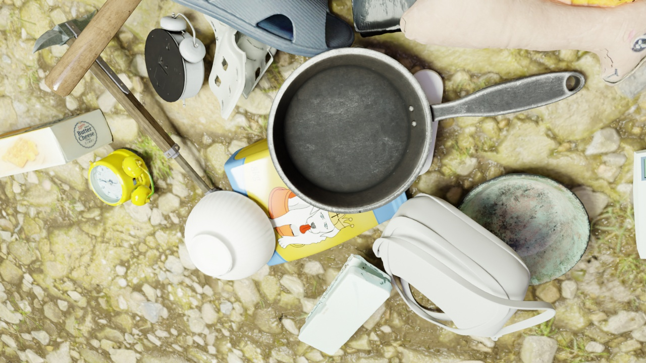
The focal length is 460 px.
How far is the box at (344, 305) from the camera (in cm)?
68.8
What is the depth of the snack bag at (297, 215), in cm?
61.6
